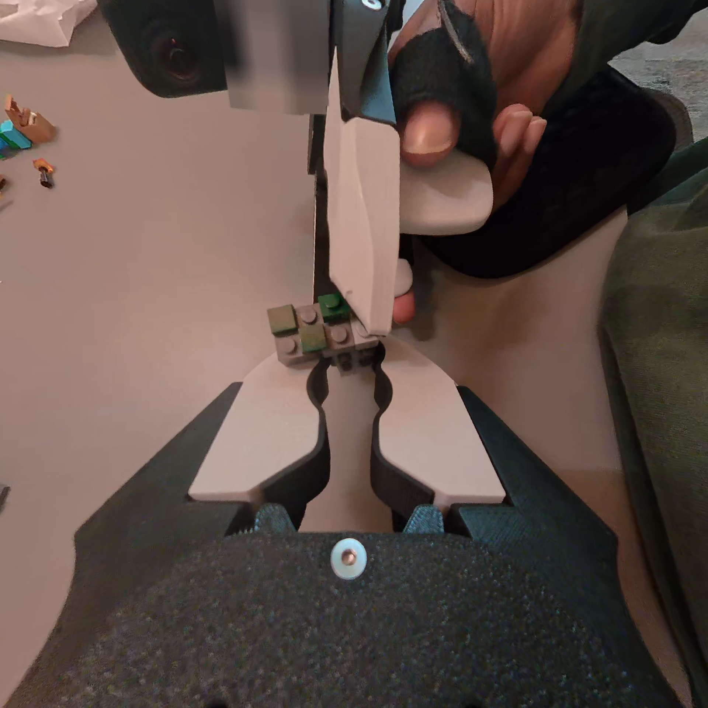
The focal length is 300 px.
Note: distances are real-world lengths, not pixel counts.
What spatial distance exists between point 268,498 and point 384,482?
0.089 feet

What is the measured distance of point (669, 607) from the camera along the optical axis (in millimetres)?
144

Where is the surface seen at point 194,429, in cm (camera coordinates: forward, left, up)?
(7.7, 4.1, -1.9)

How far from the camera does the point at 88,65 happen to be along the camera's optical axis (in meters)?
0.281

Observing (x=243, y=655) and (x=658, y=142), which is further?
(x=658, y=142)

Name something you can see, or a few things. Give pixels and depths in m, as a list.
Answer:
- dark green plate (332, 306): 0.089 m
- grey table (153, 268): 0.221 m
- small grey lego assembly (306, 339): 0.089 m
- green sleeve (659, 344): 0.144 m

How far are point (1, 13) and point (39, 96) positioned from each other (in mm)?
90

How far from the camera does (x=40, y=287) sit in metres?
0.225

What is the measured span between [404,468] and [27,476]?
25.8 cm

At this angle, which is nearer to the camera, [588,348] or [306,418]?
[306,418]

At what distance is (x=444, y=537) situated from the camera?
0.052 m

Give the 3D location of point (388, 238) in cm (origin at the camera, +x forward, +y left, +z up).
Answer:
(7.9, -0.9, 3.1)

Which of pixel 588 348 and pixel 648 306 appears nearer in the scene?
pixel 648 306

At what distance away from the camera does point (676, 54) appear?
1112 millimetres

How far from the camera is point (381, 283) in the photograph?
79mm

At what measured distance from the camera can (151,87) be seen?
5.28 inches

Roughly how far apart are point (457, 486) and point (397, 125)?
99 mm

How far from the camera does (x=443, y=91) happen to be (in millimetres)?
80
